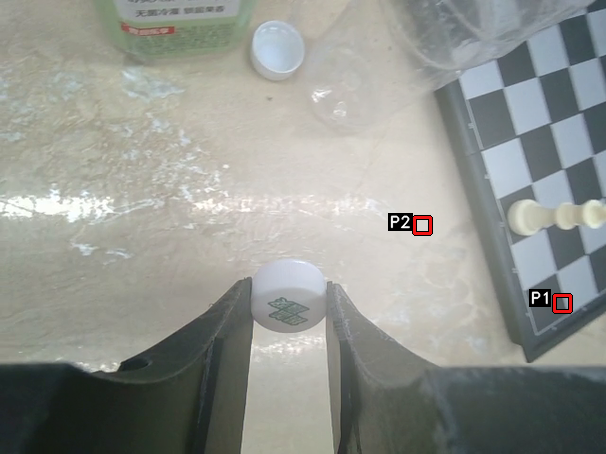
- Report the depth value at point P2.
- Somewhere near 26 cm.
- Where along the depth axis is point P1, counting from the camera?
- It's 28 cm away.
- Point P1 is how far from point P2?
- About 13 cm, straight-line.
